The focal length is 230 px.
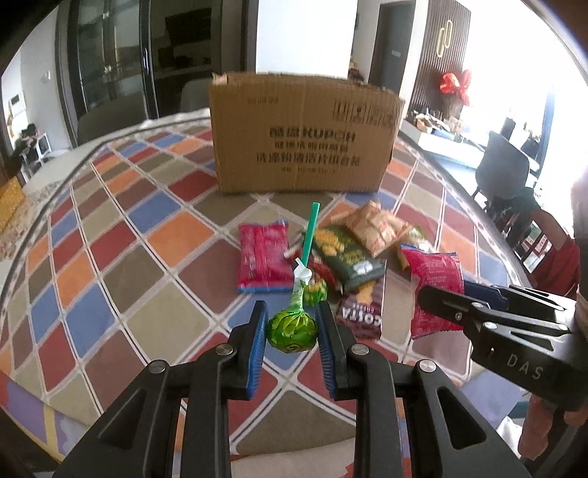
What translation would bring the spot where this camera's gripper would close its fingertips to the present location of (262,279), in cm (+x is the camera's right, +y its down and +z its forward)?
(-2.6, -0.8, 7.2)

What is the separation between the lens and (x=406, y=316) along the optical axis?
0.192 meters

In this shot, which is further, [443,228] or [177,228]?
[443,228]

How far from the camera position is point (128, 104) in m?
0.571

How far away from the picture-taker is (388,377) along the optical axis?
0.060 meters

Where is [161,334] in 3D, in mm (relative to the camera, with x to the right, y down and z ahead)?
(-114, 74, 165)

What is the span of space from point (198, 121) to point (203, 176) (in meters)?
0.329

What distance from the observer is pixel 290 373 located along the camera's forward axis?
15.6 centimetres

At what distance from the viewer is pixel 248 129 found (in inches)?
8.58

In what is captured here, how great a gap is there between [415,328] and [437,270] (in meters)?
0.045

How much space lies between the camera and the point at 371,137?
0.773ft

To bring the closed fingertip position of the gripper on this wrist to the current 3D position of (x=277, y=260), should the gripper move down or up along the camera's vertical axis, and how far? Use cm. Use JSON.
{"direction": "up", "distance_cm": 2.5}

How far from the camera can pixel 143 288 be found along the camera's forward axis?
0.630ft

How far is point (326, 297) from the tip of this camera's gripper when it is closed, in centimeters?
7.9

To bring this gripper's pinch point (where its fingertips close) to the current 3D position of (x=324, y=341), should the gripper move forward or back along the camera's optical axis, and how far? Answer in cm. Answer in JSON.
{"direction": "back", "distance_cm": 4.3}

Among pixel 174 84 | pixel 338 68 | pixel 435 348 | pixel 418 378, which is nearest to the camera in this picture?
pixel 418 378

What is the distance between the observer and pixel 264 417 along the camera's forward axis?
130 millimetres

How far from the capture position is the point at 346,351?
76 mm

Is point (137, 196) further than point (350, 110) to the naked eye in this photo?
Yes

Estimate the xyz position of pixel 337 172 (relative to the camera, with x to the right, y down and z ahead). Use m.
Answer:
(0.059, -0.100, 0.275)

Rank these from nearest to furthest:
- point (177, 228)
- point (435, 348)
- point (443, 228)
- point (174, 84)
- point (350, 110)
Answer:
point (435, 348) → point (350, 110) → point (177, 228) → point (443, 228) → point (174, 84)

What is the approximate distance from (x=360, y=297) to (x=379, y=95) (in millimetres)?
216

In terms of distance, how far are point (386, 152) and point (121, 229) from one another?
36.3 centimetres

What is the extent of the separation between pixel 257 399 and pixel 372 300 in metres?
0.130

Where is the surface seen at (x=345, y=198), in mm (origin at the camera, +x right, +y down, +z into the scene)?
(75, -72, 302)

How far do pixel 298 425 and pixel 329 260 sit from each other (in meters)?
0.140

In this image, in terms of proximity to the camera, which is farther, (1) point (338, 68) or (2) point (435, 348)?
(1) point (338, 68)
